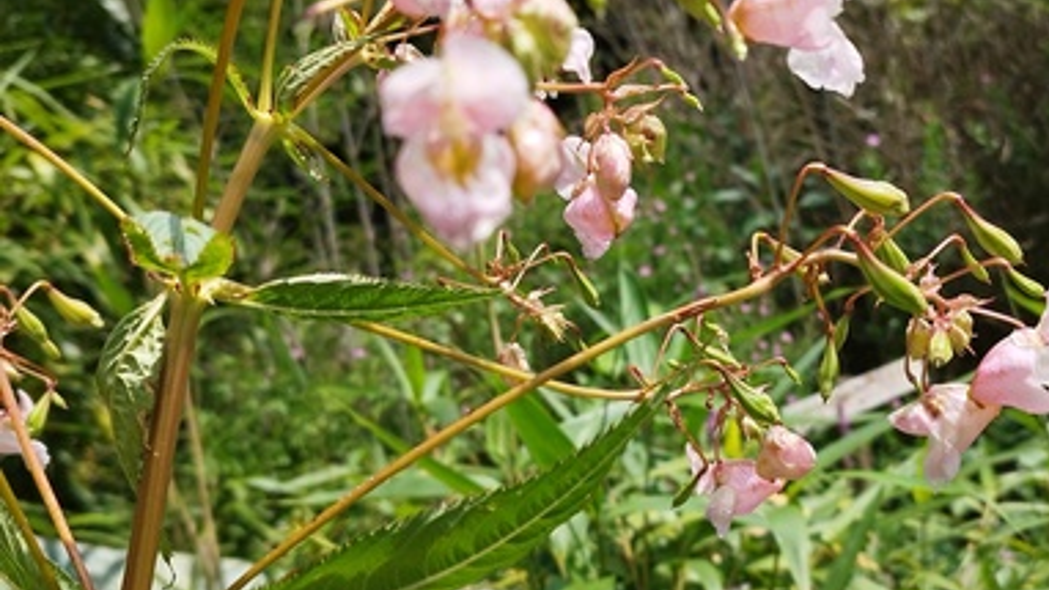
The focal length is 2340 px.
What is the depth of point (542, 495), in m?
0.423
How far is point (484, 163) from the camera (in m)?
0.368
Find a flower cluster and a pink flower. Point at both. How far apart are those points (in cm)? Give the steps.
Flower cluster: at (1000, 388), depth ≈ 50.4 cm
Pink flower: at (457, 135), depth ≈ 36.7 cm
Difference in the image plane ≈ 11.6 cm
Depth difference = 50.4 − 36.7 = 13.7 cm
Straight-line distance = √(difference in the image plane² + depth difference²) = √(11.6² + 13.7²) = 18.0 cm
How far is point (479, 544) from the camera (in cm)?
42.5
